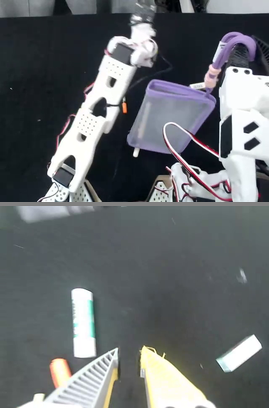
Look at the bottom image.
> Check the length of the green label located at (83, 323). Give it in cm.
Roughly 7.9 centimetres
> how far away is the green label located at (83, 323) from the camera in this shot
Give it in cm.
Roughly 21.4 centimetres
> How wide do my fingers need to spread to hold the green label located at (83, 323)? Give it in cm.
Roughly 2.4 centimetres
